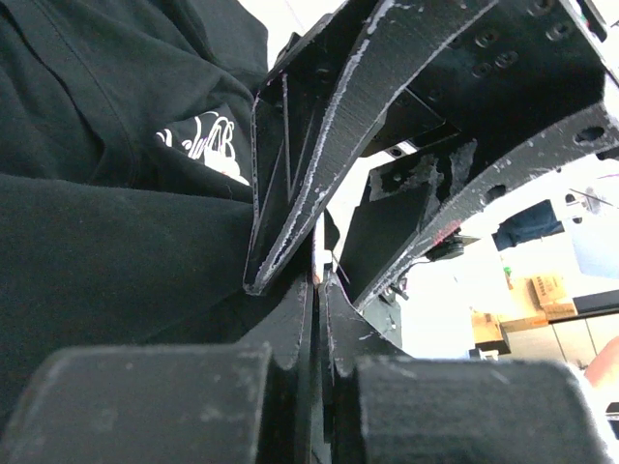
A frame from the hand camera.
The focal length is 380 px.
how far pixel <252, 14> from pixel <534, 274>
A. 1875.5 cm B. 403.0 cm C. 869.3 cm

B.

how far pixel <217, 78> from pixel <312, 245>
A. 25.7 cm B. 38.8 cm

A.

how far pixel <507, 175> from pixel <566, 128>
A. 13.0 cm B. 4.0 cm C. 2.2 cm D. 7.2 cm

C.

Depth-wise, pixel <534, 274> or pixel <353, 35>: which comes first?
A. pixel <534, 274> B. pixel <353, 35>

B.

In terms of depth, which comes first from the camera: pixel <252, 14> or pixel <566, 128>?
A. pixel <566, 128> B. pixel <252, 14>

A.

What depth would a depth sensor at the camera report for pixel <217, 78>?
A. 71.2 cm B. 33.1 cm

B.

Camera distance of pixel <312, 245>?
A. 25.4 cm B. 6.9 cm C. 48.5 cm D. 13.3 cm

D.

